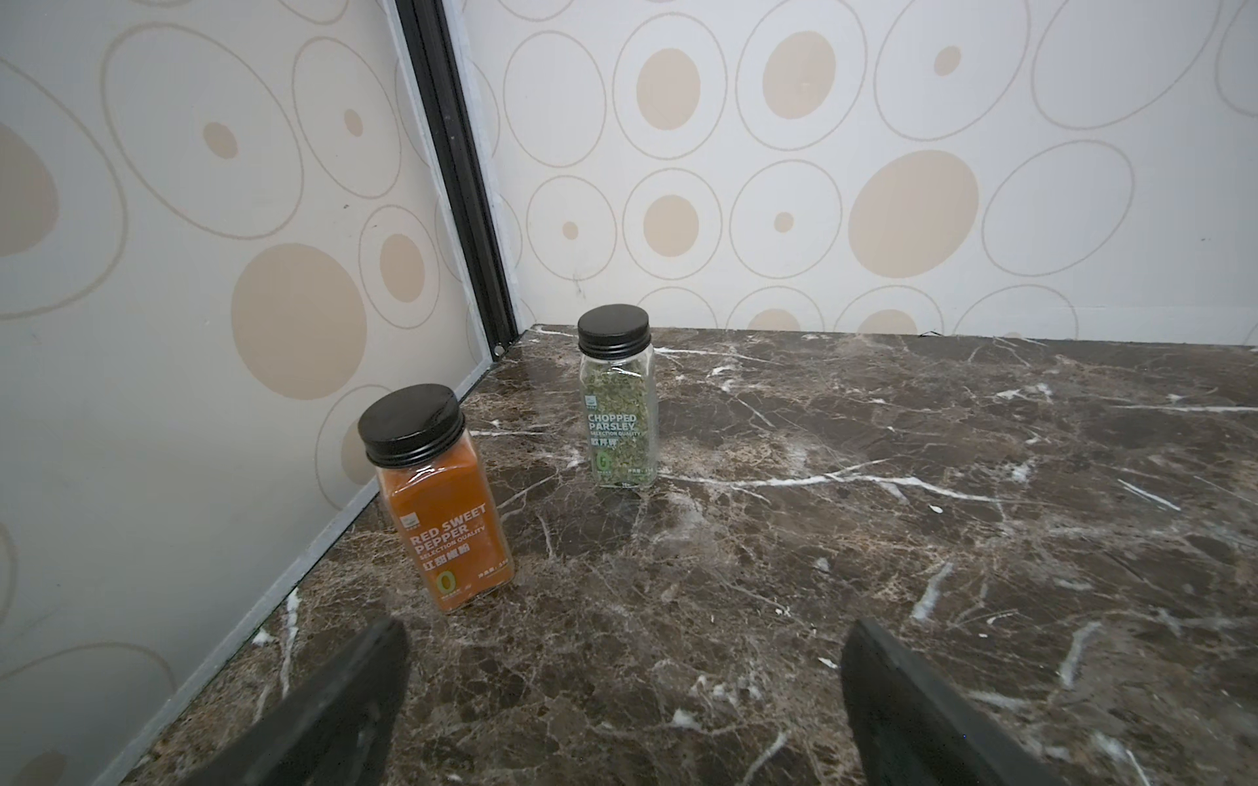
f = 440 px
Operator: Grasp planning: width of the parsley bottle near (613, 329), in mm? Roughly is fine. Digits only.
Robot: 43
Operator: Actual length of the parsley bottle near (613, 329), please. Measure in mm. Roughly is fine. Digits only.
Robot: 109
Operator: Is the parsley bottle near (613, 329) nearer to the camera than the black corner post, or the other way round?
Robot: parsley bottle
